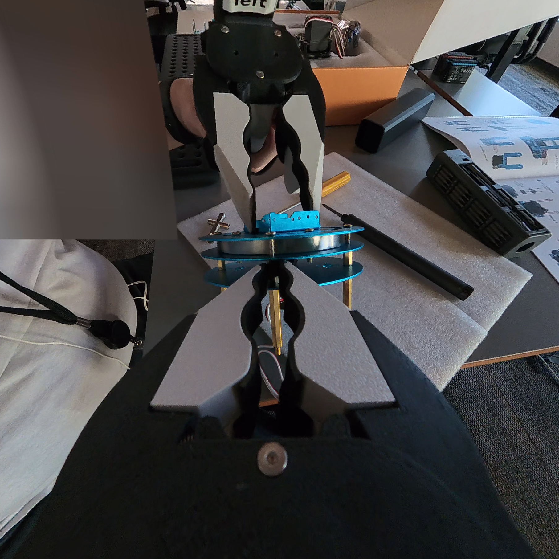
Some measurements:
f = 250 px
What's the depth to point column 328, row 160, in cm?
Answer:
About 39.9 cm.
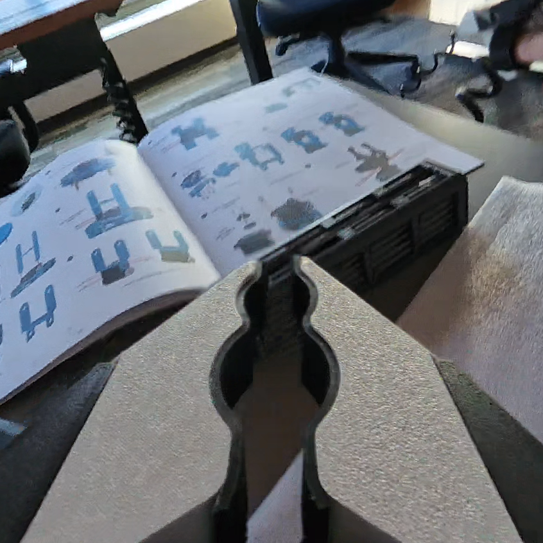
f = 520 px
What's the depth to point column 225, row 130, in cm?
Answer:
About 51.5 cm.
